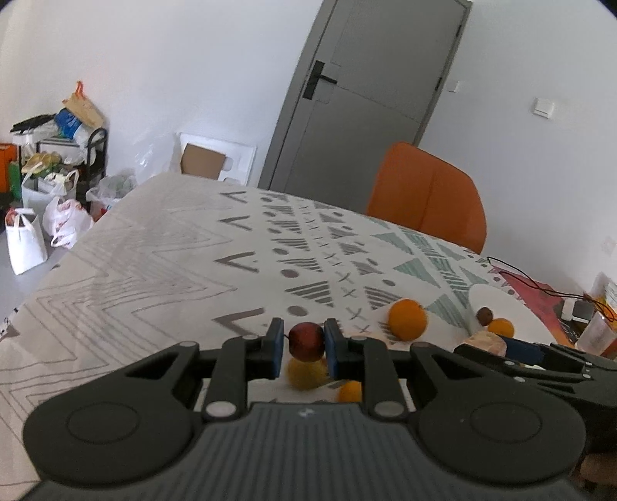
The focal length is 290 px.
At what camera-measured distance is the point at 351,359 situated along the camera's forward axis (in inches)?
3.88

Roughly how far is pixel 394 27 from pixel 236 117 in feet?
3.616

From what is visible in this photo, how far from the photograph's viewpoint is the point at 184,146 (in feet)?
4.769

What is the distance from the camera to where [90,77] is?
1.075 m

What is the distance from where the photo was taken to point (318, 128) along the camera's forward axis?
155.2cm

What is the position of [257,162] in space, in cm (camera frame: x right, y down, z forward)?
(-28.5, -56.2, 161.8)

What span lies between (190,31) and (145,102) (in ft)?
1.585

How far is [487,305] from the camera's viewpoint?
35.6 centimetres

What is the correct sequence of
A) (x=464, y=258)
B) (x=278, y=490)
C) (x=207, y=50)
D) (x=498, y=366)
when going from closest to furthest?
(x=278, y=490) → (x=498, y=366) → (x=464, y=258) → (x=207, y=50)

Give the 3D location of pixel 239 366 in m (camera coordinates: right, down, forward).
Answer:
(-0.020, 0.033, 0.080)

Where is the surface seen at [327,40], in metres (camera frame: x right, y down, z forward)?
(0.122, -1.208, 1.256)

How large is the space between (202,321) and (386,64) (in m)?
1.755

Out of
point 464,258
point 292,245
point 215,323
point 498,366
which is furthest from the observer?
point 464,258

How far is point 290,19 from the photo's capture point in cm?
116.0

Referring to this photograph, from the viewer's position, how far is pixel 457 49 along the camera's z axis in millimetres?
1297

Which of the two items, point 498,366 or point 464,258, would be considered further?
point 464,258

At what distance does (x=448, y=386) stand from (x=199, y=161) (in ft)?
5.475

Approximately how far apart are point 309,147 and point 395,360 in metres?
1.659

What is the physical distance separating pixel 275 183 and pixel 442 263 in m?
1.381

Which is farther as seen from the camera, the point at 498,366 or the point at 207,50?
the point at 207,50

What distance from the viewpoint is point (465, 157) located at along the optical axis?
1.277 meters

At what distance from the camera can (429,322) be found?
307 mm
